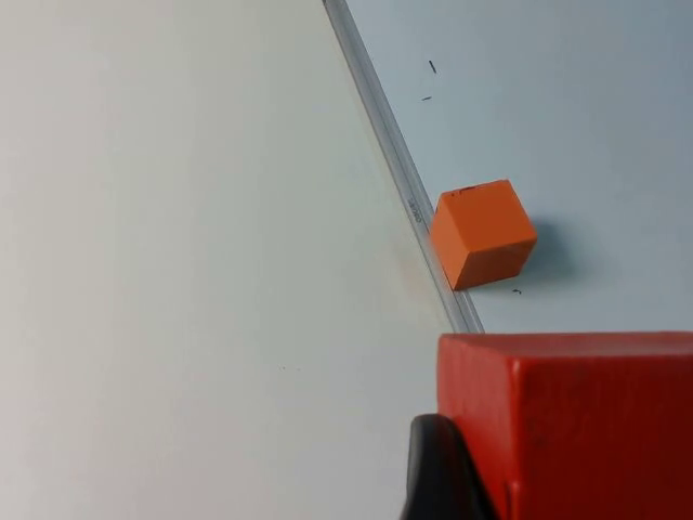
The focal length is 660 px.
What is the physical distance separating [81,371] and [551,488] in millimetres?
383

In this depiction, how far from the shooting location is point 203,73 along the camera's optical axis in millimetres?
560

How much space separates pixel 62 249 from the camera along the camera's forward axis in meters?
0.463

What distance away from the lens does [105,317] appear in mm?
439

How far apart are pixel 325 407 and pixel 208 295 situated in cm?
11.3

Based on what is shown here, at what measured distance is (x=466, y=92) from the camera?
56.0cm

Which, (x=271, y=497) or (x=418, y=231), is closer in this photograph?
(x=271, y=497)

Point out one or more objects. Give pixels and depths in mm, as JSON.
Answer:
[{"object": "red cube", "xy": [585, 423], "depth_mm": 92}]

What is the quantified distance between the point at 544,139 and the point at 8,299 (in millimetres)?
412

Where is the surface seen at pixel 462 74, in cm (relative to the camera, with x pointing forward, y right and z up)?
(57.1, 9.6, 16.9)

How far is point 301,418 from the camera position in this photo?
1.348 feet

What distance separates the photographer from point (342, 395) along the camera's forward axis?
1.377 feet

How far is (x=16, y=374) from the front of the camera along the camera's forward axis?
41.5 centimetres

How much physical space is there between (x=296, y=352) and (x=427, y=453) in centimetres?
34.0

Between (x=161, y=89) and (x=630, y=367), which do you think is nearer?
(x=630, y=367)

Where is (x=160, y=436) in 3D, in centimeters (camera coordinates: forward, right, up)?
(40.1, -11.4, -9.8)

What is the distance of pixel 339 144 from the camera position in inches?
20.77

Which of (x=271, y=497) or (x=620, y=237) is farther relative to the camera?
(x=620, y=237)
